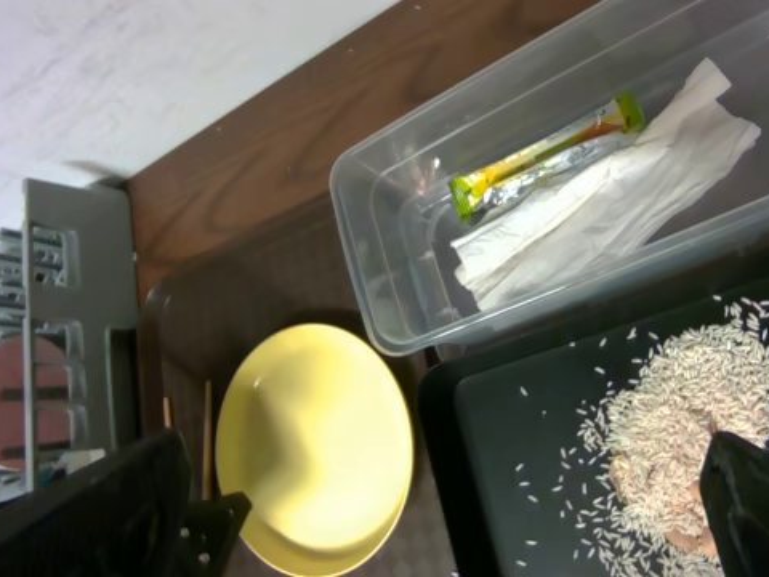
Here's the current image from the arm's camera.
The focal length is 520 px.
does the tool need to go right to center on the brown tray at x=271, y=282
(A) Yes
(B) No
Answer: (B)
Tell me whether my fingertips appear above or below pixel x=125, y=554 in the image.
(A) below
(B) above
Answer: (B)
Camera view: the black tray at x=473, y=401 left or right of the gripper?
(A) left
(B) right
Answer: (B)
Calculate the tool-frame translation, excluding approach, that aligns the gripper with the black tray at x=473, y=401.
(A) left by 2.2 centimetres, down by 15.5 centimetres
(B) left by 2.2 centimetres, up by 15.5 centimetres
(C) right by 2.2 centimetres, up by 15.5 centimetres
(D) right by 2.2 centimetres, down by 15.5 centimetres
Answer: (D)
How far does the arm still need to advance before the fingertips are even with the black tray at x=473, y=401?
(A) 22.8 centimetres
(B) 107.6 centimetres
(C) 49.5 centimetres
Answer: (A)
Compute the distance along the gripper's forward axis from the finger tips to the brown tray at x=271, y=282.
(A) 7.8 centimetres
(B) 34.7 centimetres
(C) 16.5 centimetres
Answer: (B)
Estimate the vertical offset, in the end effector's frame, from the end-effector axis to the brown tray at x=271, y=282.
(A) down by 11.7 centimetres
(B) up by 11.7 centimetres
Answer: (A)
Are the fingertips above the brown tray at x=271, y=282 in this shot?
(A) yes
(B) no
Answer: (B)
